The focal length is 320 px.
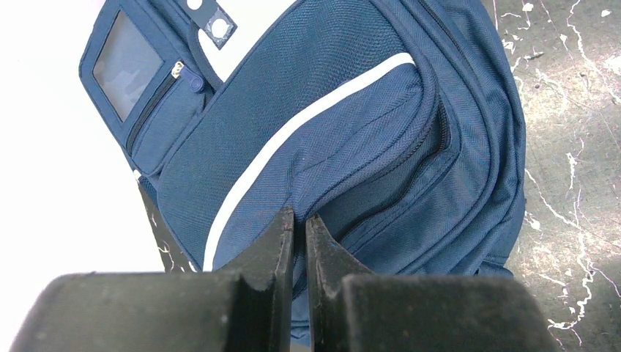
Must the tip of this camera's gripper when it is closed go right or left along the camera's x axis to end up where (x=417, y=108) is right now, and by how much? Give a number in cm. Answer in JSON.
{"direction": "right", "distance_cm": 5.1}

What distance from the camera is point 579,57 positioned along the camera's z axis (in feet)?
0.776

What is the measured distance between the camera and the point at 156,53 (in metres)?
0.281

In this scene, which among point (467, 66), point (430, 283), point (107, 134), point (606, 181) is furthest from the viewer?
point (107, 134)

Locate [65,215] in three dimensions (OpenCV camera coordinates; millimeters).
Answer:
(-312, 47, 408)

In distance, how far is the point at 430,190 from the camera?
0.205 m

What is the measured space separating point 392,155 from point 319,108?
4.2 centimetres

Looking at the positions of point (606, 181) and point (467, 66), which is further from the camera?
point (606, 181)

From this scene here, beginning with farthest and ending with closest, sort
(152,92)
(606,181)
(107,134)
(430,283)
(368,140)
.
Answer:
1. (107,134)
2. (152,92)
3. (606,181)
4. (368,140)
5. (430,283)

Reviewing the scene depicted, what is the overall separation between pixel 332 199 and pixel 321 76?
0.226 feet

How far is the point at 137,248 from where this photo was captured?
0.466 meters

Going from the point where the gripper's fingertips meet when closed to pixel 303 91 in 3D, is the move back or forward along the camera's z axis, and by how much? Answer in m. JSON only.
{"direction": "forward", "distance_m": 0.029}

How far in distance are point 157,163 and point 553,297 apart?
35.4cm

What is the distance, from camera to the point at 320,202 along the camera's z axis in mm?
140

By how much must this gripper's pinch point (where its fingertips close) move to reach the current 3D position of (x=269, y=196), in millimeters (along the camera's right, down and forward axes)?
(-15, -9, 8)

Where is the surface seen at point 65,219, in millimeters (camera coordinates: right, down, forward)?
(-311, 52, 406)

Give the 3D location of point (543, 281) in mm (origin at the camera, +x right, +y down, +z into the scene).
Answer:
(193, 83, 253)

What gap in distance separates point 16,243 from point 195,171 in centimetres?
29.2

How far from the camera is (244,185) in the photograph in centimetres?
16.5

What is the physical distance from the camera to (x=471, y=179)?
0.202m

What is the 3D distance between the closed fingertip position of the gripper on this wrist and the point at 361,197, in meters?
0.076

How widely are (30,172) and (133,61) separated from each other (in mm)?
234

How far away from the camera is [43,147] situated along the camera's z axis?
419 mm

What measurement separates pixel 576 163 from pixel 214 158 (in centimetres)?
27.2

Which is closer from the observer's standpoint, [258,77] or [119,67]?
[258,77]

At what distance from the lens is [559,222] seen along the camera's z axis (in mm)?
246
